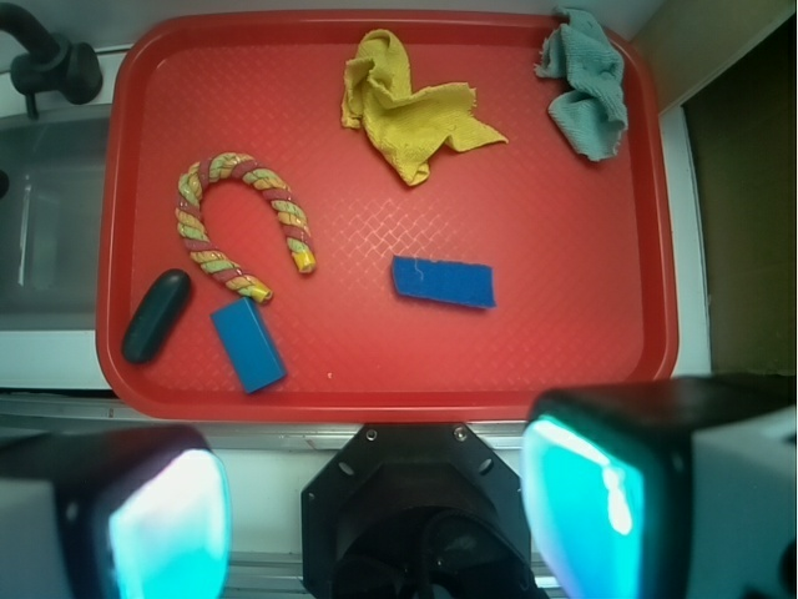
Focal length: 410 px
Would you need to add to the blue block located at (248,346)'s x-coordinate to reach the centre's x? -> yes
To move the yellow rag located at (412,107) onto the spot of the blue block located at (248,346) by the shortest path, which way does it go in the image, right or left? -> left
